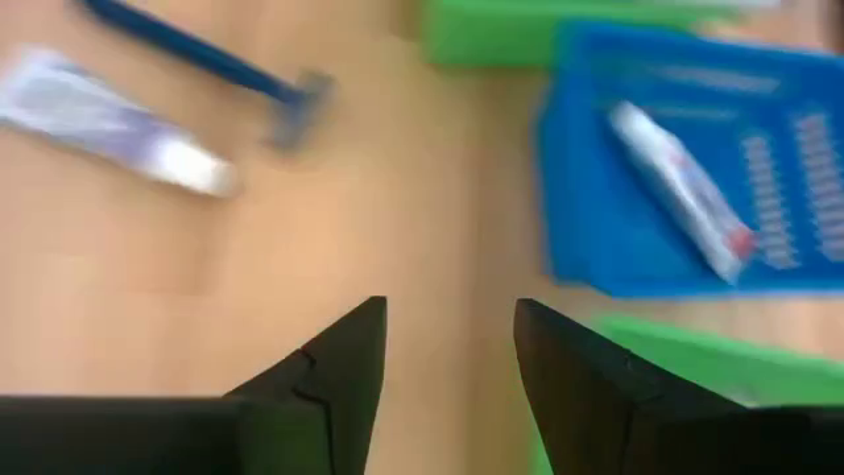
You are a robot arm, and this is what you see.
[INFO] camera range to the small toothpaste tube located at (60,103) (mm): 169
[INFO] wrist-cam vertical offset from the gripper's centerline to the small toothpaste tube located at (60,103) (mm; use signs: + is down): -47
[INFO] L/R of the small toothpaste tube located at (60,103) w.r.t. gripper: left
